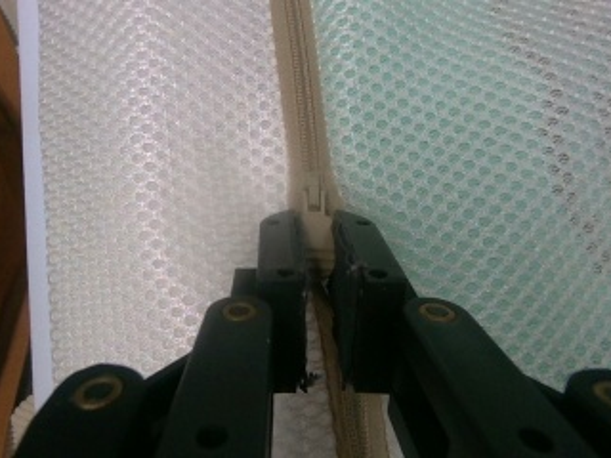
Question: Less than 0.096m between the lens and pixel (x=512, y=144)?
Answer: Nope

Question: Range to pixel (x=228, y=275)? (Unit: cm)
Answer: Somewhere near 11.1cm.

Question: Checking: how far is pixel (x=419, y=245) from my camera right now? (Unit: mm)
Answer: I'd say 130mm.

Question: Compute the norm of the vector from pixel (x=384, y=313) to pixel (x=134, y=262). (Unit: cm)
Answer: Estimated: 8.6cm.

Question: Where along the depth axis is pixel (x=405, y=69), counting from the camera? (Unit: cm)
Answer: It's 13.5cm away.

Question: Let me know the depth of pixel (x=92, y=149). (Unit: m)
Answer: 0.133m from the camera.

